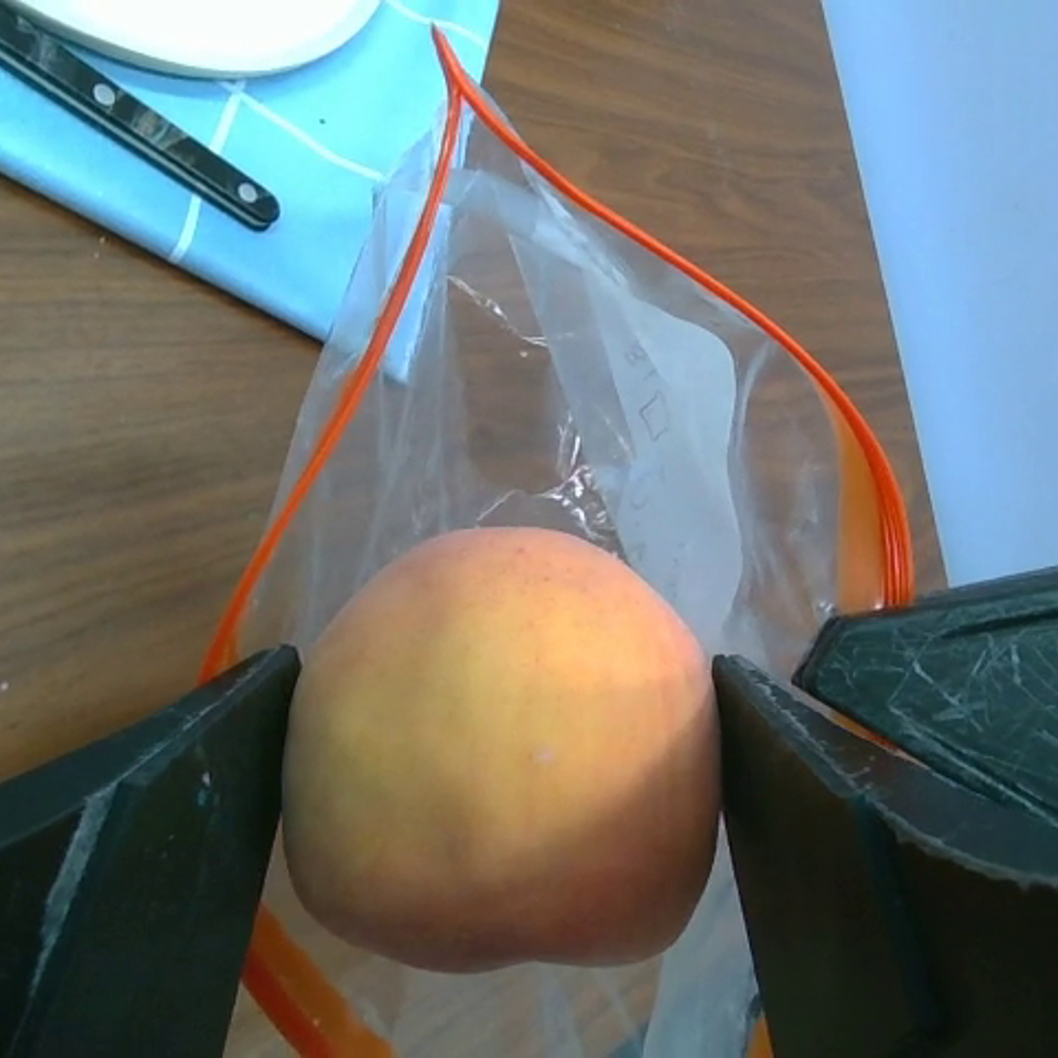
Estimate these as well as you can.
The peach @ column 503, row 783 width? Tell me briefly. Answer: Roughly 6.2cm.
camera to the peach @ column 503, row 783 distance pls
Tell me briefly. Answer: Roughly 10.9cm from the viewpoint.
